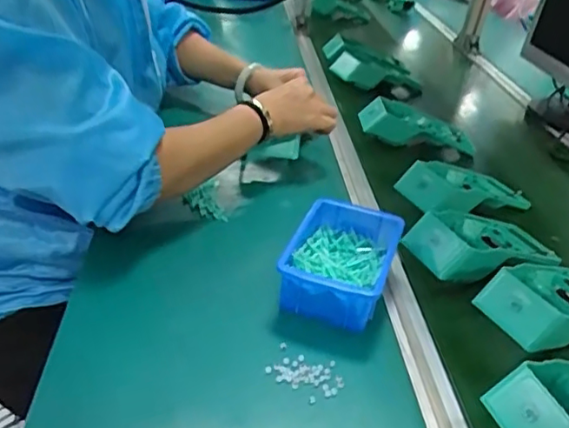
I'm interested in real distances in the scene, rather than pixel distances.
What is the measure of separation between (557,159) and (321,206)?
58.5 centimetres

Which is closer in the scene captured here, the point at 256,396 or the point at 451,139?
the point at 256,396

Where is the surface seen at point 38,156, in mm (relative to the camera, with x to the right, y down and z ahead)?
(-233, -55, 556)

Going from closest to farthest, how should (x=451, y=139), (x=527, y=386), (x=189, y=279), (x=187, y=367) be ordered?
(x=527, y=386) → (x=187, y=367) → (x=189, y=279) → (x=451, y=139)

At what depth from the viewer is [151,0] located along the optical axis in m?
0.80

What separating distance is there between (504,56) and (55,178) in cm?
208.4

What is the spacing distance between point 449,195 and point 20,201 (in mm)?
510

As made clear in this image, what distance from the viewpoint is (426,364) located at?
0.52 m

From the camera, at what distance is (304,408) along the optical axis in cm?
46.3

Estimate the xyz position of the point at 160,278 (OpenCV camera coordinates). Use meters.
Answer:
(-0.129, 0.067, 0.607)

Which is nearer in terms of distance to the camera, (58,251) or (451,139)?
(58,251)

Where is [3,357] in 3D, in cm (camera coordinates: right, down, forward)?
(-35.6, 18.1, 73.8)

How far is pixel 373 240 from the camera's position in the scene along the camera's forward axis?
616mm

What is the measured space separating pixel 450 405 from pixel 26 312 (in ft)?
1.63

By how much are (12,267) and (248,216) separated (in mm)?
292

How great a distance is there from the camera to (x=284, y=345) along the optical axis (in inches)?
20.24

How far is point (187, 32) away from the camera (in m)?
0.93

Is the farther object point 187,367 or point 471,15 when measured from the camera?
point 471,15

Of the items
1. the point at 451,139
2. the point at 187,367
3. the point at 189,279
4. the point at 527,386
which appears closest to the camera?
the point at 527,386

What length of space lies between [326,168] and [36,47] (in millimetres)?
419

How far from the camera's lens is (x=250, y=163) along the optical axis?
806 millimetres

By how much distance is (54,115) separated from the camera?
54.0cm

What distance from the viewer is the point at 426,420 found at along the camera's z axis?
18.34 inches
